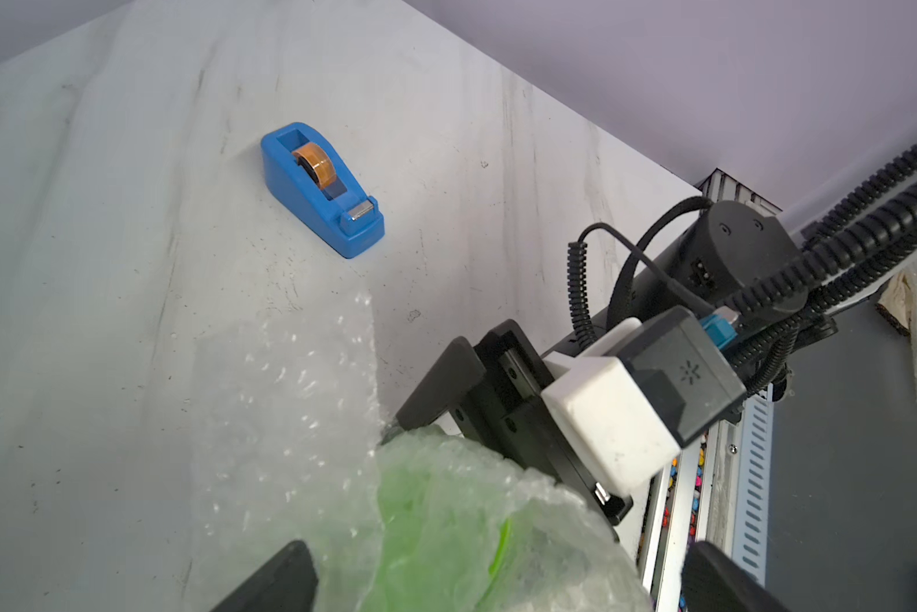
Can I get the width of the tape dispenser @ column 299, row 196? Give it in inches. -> I'd estimate 2.6 inches.
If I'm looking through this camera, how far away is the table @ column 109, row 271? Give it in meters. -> It's 0.310 meters away.
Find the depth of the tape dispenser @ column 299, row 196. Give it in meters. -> The camera is 0.354 meters from the tape dispenser @ column 299, row 196.
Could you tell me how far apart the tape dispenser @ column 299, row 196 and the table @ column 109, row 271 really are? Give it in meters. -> I get 0.153 meters.
